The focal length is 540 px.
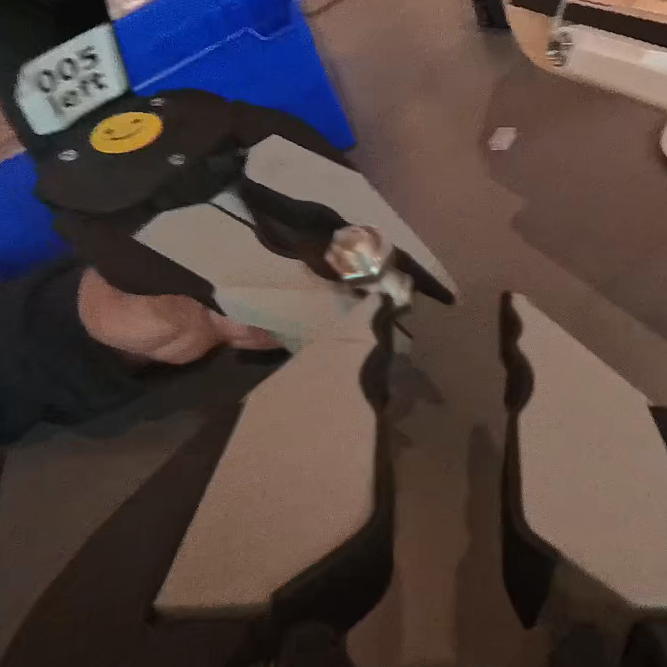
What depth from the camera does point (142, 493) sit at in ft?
0.275

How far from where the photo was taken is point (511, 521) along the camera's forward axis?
7.0cm

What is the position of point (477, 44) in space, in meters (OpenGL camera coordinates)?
(0.121, 0.234, -0.427)

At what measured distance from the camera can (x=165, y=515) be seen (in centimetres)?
8.0

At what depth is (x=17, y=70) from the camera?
0.671 feet

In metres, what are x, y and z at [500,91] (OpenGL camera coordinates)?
(0.122, 0.172, -0.369)

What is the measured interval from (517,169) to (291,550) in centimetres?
29.4

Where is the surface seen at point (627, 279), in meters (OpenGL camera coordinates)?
(0.136, 0.025, -0.225)

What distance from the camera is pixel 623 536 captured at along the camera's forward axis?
6.4cm

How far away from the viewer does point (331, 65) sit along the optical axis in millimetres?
534

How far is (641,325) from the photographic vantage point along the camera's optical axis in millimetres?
208

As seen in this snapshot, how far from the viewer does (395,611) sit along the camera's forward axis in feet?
0.640

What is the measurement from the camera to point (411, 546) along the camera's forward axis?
0.677ft

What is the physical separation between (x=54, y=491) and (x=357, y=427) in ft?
0.991
